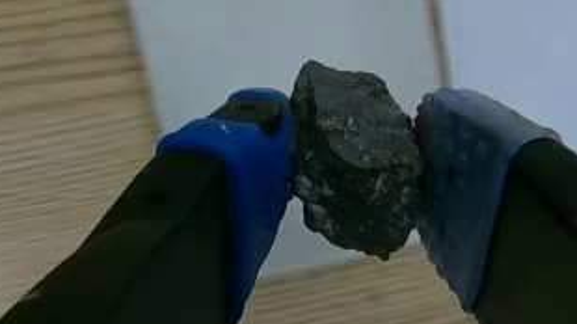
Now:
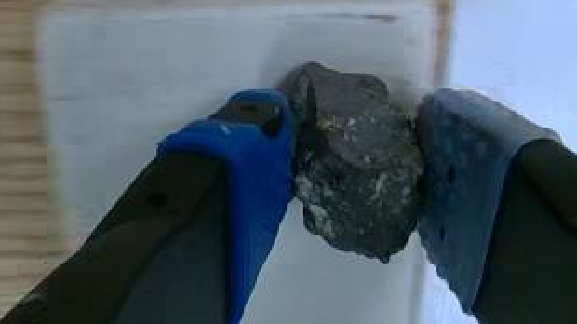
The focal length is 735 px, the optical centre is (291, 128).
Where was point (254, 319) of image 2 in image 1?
hidden
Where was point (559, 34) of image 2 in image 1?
out of view
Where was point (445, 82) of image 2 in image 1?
out of view
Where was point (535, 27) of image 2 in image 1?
out of view
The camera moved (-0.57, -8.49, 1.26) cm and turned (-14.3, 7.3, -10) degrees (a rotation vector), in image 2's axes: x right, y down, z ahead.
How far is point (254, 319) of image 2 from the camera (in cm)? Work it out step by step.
Same point in image 1: hidden, so can't triangulate
Estimated depth ≈ 13.9 cm
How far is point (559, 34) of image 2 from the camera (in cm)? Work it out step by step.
Same point in image 1: out of view, so can't triangulate
Estimated depth ≈ 13.3 cm
